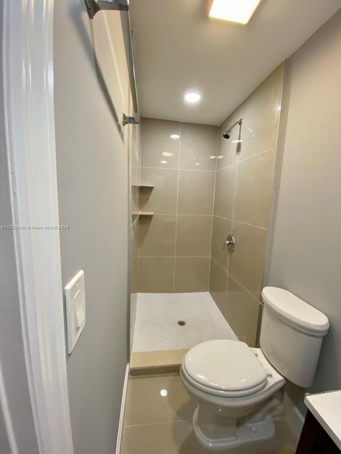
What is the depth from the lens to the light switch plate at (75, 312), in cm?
38.1
